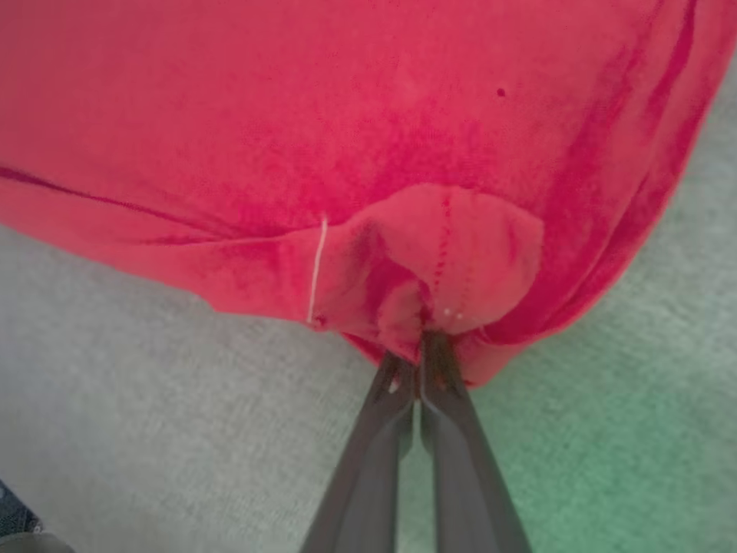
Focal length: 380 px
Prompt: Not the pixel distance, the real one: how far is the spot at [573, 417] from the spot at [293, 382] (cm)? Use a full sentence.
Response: Measured in 3D, the distance from the spot at [573, 417] to the spot at [293, 382] is 7.7 centimeters.

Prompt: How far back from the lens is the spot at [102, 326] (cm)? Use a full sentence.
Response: The spot at [102, 326] appears at a camera distance of 13.4 centimeters.

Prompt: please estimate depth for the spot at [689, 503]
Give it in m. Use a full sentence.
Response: The camera is separated from the spot at [689, 503] by 0.084 meters.

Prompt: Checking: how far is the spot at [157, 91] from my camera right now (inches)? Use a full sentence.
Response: The spot at [157, 91] sits 5.0 inches from the camera.

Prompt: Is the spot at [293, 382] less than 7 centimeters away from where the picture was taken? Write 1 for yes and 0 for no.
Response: 0

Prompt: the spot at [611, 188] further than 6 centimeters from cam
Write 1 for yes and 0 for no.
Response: 1

